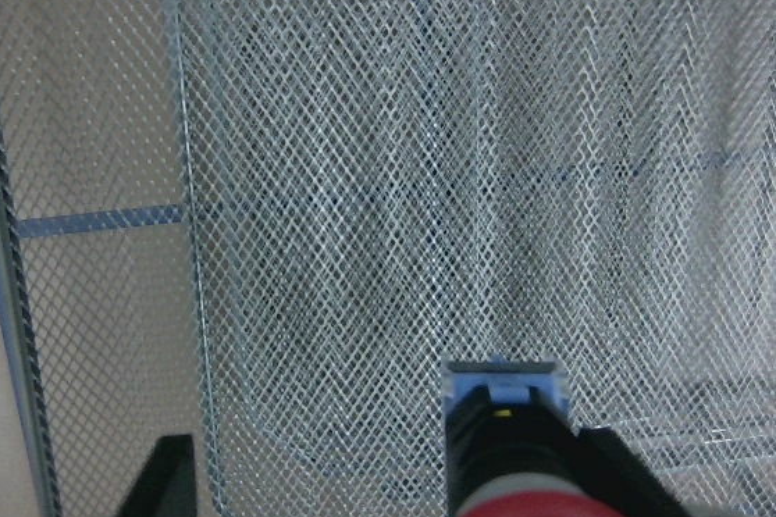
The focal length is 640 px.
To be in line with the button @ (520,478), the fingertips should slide 1.2 in right.
